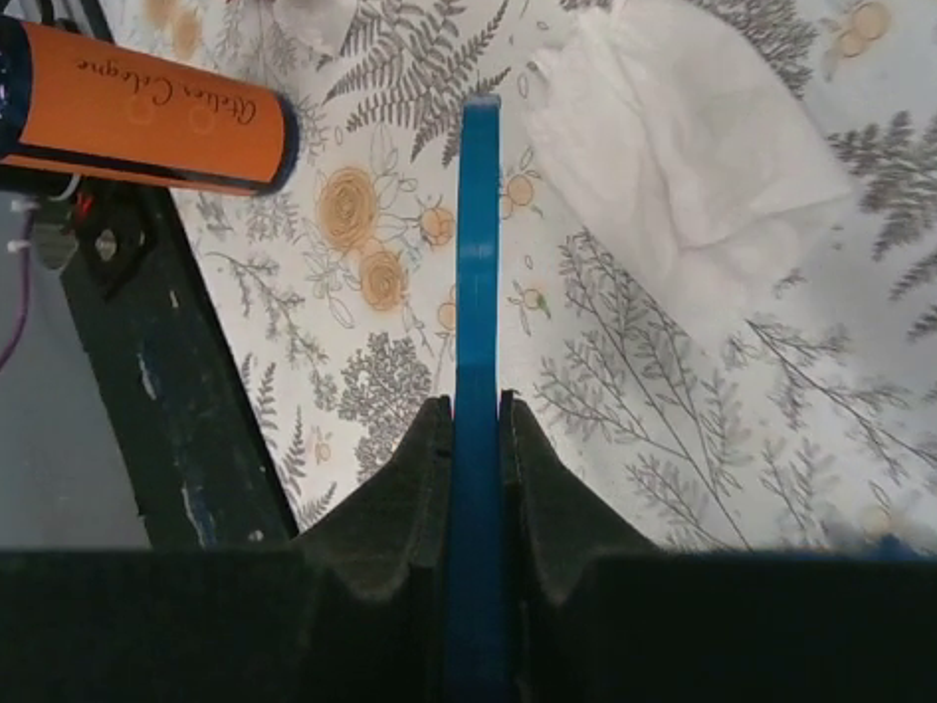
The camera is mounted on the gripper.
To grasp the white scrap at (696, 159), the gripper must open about 81 mm.
